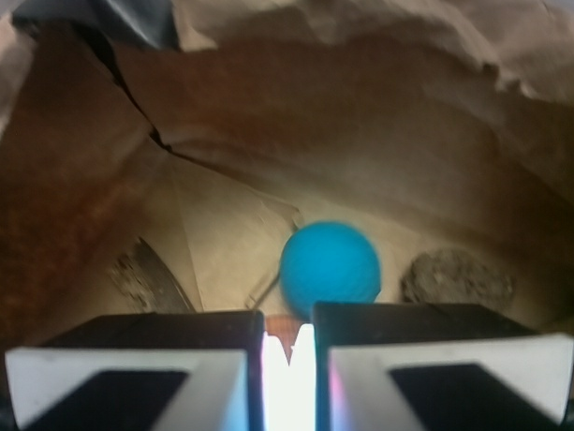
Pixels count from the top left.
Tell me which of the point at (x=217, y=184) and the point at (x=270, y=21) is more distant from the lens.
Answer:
point at (x=217, y=184)
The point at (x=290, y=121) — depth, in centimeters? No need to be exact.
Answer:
14
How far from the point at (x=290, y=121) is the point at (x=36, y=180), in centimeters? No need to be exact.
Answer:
11
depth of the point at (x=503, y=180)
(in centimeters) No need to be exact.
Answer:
12
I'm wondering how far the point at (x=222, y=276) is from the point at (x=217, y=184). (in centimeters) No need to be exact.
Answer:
5
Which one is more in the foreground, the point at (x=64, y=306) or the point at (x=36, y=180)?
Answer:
point at (x=36, y=180)
